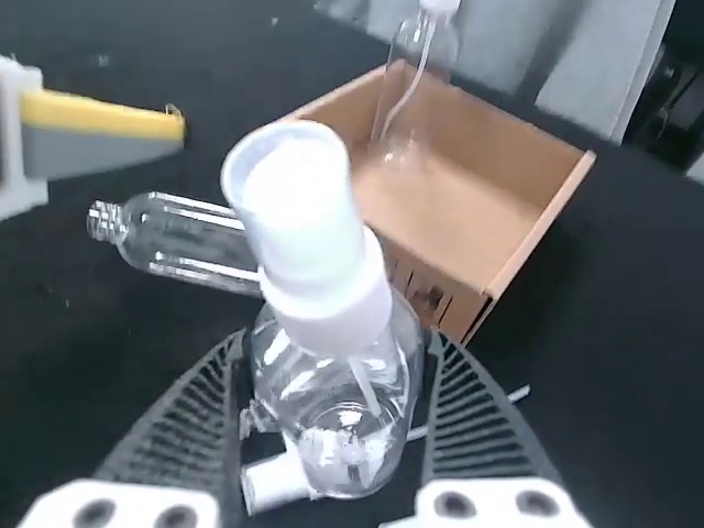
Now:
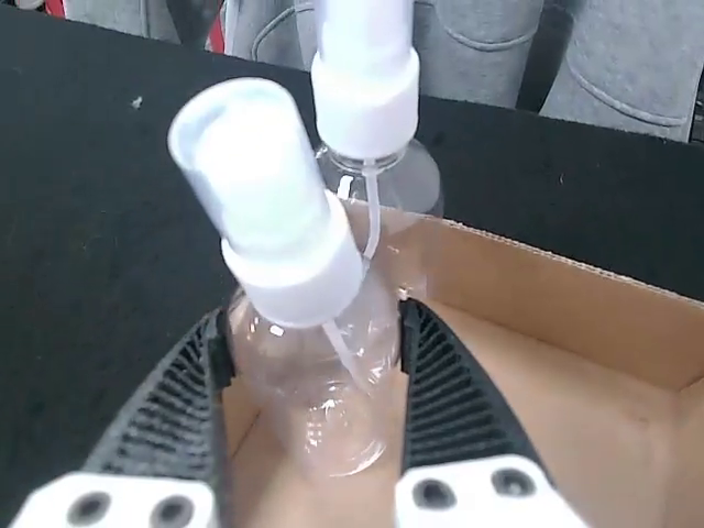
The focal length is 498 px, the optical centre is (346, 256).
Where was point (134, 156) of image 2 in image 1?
[249, 31]
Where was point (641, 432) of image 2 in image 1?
[511, 203]
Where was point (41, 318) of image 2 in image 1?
[190, 86]
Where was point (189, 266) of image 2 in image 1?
[280, 87]
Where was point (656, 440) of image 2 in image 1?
[517, 207]
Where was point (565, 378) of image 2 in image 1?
[479, 177]
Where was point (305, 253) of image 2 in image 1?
moved
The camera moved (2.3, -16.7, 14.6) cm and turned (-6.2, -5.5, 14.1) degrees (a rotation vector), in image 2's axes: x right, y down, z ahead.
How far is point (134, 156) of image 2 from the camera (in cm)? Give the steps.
In image 1: (249, 31)
Lens distortion: small
With the camera's turn undone = (249, 31) rotated by (6.2, 5.5, -14.1) degrees = (234, -5)
Parallax in y = -5 - 156 = -161 px
Pixels from centre = -5 - 256 = -261 px
Depth = (focal length * move down - pixels from centre * move ahead) / parallax = (498 * (-16.7) - (-261) * 14.6) / (-161) = (-8316.6 - (-3810.6)) / (-161) = -4506 / (-161) = 28.0 cm
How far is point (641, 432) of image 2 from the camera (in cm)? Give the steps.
In image 1: (511, 203)
Lens distortion: small
With the camera's turn undone = (511, 203) rotated by (6.2, 5.5, -14.1) degrees = (544, 98)
Parallax in y = 98 - 432 = -334 px
Pixels from centre = 98 - 256 = -158 px
Depth = (focal length * move down - pixels from centre * move ahead) / parallax = (498 * (-16.7) - (-158) * 14.6) / (-334) = (-8316.6 - (-2306.8)) / (-334) = -6009.8 / (-334) = 18.0 cm
